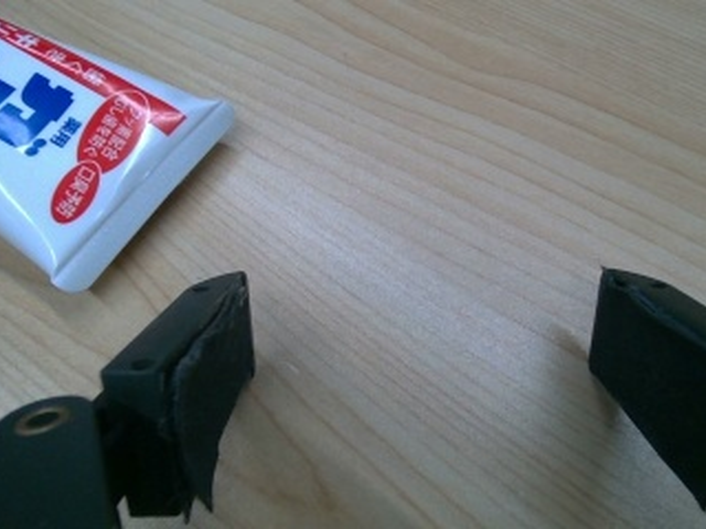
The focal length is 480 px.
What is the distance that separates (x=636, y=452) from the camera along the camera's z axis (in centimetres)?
9.6

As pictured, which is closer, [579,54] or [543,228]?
[543,228]

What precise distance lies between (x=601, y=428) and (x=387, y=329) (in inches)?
1.99

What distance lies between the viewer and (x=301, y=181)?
132 mm

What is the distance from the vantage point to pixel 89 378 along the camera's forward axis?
108 mm

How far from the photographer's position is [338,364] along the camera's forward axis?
10.7cm

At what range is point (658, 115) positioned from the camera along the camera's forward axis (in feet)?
0.456

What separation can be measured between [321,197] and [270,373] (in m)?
0.049

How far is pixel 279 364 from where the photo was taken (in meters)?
0.107

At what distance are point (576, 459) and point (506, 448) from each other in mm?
15

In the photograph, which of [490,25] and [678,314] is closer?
[678,314]

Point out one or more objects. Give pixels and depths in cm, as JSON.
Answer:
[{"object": "toothpaste tube", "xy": [49, 133], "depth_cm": 11.5}]

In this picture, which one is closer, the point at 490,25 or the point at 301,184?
the point at 301,184

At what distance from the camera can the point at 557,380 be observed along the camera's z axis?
0.340ft

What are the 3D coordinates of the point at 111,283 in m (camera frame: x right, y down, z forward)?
(-0.058, 0.005, 0.119)

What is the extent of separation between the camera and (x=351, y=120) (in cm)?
14.2

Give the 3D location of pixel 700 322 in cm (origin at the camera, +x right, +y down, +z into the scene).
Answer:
(5.0, 0.8, 6.6)

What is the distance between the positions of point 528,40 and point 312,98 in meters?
0.076
